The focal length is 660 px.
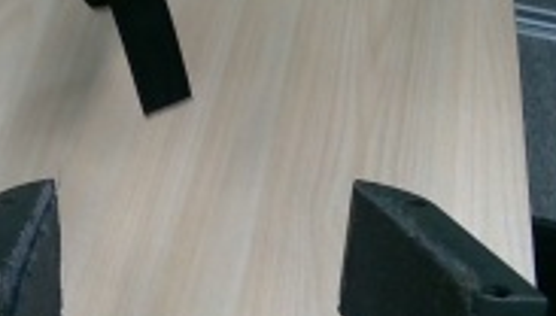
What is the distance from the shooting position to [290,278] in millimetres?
249

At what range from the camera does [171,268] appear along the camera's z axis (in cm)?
24.1

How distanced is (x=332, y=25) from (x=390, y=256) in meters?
0.260

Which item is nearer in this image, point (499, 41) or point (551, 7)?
point (499, 41)

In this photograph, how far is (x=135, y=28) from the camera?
0.198m

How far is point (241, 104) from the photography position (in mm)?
298

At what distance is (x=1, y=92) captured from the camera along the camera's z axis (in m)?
0.278

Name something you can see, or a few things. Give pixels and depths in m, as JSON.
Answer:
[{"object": "strap", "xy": [147, 22], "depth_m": 0.198}]

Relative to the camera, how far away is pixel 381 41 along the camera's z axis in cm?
33.9

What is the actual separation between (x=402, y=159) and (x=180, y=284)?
112 millimetres

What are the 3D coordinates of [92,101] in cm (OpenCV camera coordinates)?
(-8.2, -2.5, 28.4)

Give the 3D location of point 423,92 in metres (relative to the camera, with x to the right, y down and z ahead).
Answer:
(0.064, -0.029, 0.322)

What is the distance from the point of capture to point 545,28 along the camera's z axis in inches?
59.02

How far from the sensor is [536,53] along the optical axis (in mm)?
1446

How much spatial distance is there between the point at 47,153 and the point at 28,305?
0.649 ft

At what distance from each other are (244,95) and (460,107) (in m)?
0.097

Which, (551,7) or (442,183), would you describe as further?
(551,7)

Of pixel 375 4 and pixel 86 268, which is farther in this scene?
pixel 375 4
